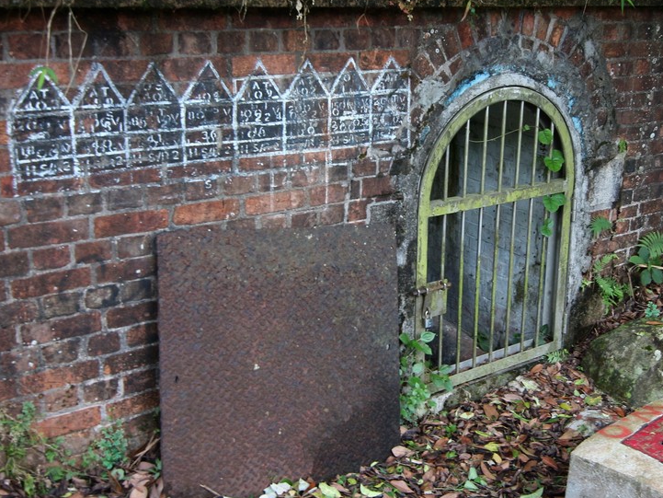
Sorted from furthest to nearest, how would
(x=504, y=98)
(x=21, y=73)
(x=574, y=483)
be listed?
1. (x=504, y=98)
2. (x=574, y=483)
3. (x=21, y=73)

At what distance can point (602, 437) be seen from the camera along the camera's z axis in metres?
3.50

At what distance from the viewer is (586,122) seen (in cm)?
442

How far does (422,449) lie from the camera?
159 inches

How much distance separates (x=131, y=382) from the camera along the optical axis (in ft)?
11.4

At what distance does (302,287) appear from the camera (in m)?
3.58

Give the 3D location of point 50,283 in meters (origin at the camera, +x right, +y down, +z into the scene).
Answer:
(-1.04, 0.12, 3.17)

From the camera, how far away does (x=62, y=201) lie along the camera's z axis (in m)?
3.09

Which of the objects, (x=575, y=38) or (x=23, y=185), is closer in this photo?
(x=23, y=185)

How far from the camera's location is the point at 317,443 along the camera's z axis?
372cm

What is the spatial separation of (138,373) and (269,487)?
2.47 feet

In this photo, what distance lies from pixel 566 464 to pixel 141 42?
109 inches

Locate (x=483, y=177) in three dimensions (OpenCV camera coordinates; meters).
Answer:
(0.77, -0.37, 4.08)

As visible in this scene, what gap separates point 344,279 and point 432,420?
3.51 ft

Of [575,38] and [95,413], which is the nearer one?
[95,413]

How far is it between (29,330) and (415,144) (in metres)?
1.83

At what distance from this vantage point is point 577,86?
4.29 metres

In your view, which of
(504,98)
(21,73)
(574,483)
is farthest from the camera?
(504,98)

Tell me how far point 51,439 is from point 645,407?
2.59 meters

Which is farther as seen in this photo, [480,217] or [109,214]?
[480,217]

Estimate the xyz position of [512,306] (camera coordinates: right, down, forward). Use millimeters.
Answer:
(1103, 348, 4886)

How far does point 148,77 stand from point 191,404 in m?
1.31

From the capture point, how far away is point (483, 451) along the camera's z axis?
405cm
